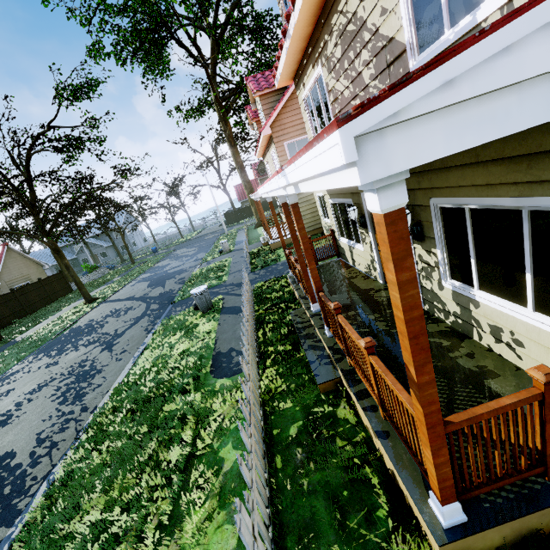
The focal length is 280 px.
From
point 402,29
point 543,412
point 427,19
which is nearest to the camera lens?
point 543,412

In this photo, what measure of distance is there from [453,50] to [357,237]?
6524 millimetres

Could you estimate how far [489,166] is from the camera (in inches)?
113

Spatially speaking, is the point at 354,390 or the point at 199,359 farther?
the point at 199,359

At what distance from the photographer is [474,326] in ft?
13.0

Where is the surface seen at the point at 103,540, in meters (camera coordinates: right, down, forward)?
(-2.20, 3.41, 3.54)

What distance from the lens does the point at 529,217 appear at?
2693 millimetres

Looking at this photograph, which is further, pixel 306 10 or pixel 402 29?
pixel 306 10

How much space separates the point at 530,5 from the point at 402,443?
11.4 ft

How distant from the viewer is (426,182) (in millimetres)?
3916

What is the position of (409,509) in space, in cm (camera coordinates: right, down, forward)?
(133, 232, 273)

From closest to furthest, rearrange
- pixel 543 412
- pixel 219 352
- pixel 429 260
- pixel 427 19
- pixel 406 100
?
pixel 406 100 < pixel 543 412 < pixel 427 19 < pixel 429 260 < pixel 219 352

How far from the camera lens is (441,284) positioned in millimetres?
4402

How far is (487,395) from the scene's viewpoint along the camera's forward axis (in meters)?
3.15

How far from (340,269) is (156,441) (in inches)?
251

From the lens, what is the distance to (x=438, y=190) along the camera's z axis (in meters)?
3.74

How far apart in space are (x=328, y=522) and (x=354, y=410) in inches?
54.3

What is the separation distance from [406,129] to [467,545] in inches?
121

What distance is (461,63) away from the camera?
1.23 meters

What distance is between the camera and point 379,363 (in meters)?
2.84

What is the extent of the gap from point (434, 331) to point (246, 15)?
41978 mm

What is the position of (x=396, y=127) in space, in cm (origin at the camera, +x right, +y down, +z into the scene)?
(58, -70, 131)

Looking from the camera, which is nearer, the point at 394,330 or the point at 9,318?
the point at 394,330
